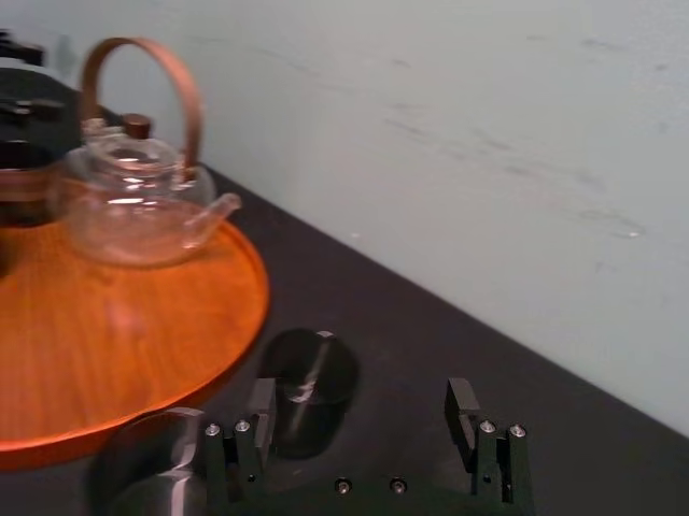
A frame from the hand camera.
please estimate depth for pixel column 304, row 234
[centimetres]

Somewhere near 53.7 cm.

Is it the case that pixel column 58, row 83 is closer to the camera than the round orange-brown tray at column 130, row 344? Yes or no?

no

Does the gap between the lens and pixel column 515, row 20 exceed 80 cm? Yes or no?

no

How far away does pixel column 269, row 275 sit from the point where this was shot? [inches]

The depth is 17.5 in.

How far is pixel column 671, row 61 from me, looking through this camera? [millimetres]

Somewhere near 338 mm.

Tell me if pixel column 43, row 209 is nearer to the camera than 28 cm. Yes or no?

no

